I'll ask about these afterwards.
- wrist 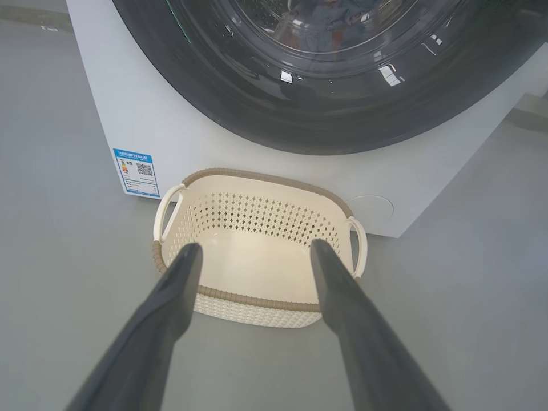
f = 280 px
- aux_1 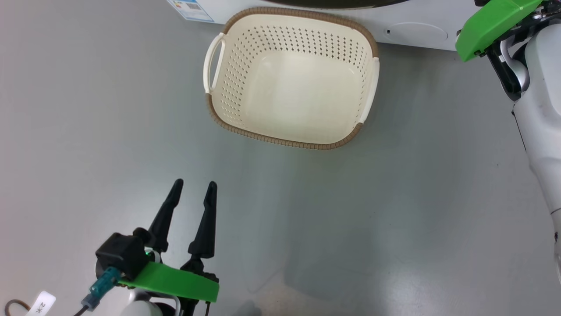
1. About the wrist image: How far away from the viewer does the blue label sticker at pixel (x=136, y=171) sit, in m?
0.481
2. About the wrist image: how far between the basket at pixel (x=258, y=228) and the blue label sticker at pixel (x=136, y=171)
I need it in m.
0.243
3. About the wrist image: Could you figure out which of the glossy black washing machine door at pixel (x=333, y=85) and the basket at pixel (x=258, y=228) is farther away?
basket
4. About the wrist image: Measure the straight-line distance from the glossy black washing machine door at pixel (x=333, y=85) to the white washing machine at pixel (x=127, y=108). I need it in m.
0.285
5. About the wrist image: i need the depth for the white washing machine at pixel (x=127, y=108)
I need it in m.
0.386
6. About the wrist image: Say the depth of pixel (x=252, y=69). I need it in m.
0.324
